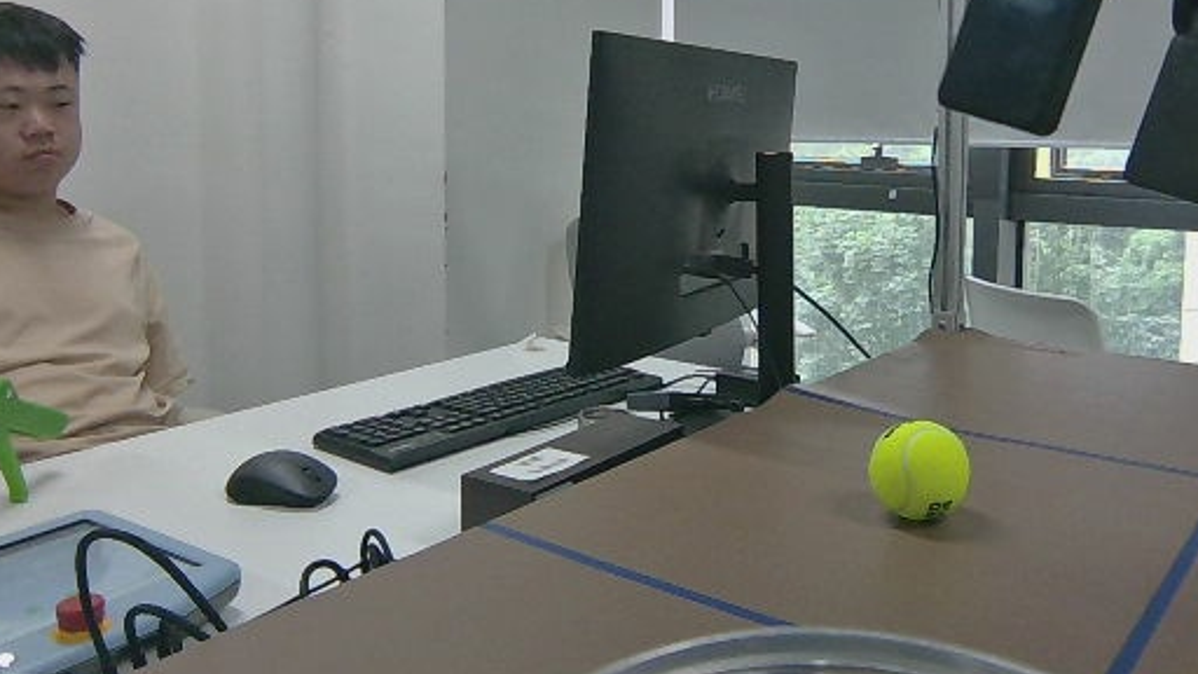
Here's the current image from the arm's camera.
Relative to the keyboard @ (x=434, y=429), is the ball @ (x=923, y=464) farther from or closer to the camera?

Closer

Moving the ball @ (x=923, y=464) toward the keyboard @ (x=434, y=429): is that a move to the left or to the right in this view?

Left

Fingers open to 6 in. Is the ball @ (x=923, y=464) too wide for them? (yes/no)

No

